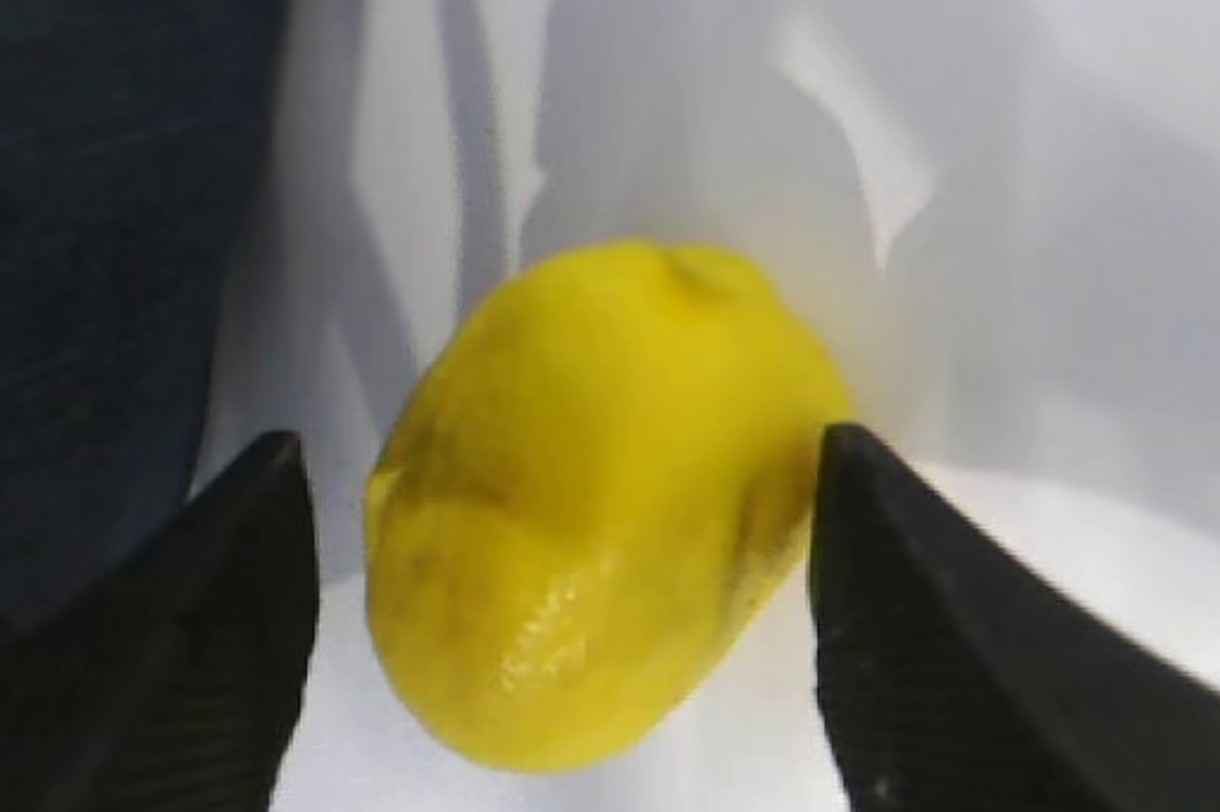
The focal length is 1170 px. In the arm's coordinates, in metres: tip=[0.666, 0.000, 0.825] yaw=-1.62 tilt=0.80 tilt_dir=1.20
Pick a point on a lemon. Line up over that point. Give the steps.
Lemon: at (599, 498)
Going straight down, the gripper lands at: (555, 508)
Offset right in the image ≈ 0.003 m
Offset up in the image ≈ 0.002 m
Image right, in the arm's axes = (cos(yaw), sin(yaw)) = (cos(-1.62), sin(-1.62)) = (-0.049, -0.999)
Image up, in the arm's axes = (-sin(yaw), cos(yaw)) = (0.999, -0.049)
Move = offset right · image right + offset up · image up = 0.003 · (-0.049, -0.999) + 0.002 · (0.999, -0.049) = (0.002, -0.003) m
New position = tip + move = (0.666, 0.000) + (0.002, -0.003) = (0.668, -0.003) m
Length of the move = √(0.002² + (-0.003)²) = 0.004 m
Lined up already (within 0.02 m)? 0.004 < 0.02, so yes
